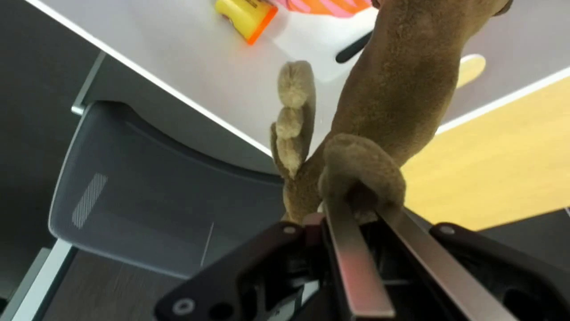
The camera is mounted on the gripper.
- Could you estimate how far pixel (87, 276) is from the camera, in inches? Answer in JSON.
- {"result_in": 77.9}
- Pixel (246, 190) vs pixel (83, 22), which is nearer the lens? Answer in JSON.
- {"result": "pixel (83, 22)"}
- depth of pixel (356, 307)
Answer in inches. Answer in JSON.
- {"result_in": 2.9}
- camera to pixel (427, 197) distance pls
Answer in inches. Answer in JSON.
- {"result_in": 25.8}
- What's the distance to pixel (342, 142) from the camera position, in inches? Answer in JSON.
- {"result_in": 5.3}
- What is the distance between pixel (87, 276) and pixel (427, 197), measured point to point, in inches? Answer in JSON.
- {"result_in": 82.1}
